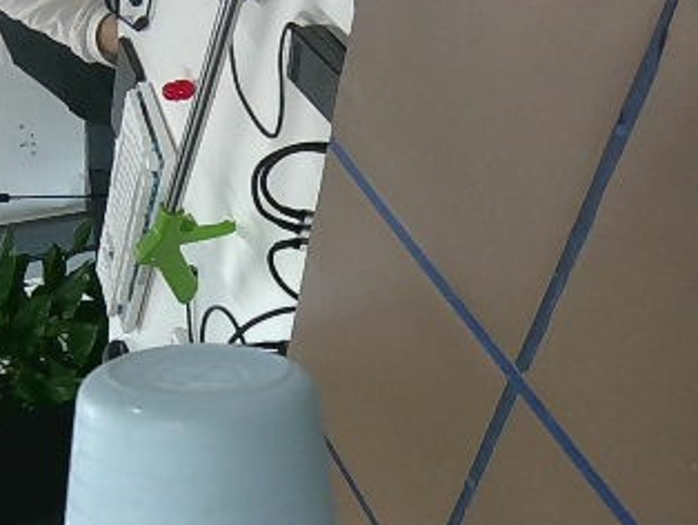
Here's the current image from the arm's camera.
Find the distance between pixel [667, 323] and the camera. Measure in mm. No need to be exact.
477

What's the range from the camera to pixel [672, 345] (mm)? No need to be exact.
477

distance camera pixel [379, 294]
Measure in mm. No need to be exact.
712

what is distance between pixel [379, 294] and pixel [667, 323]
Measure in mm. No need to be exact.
266

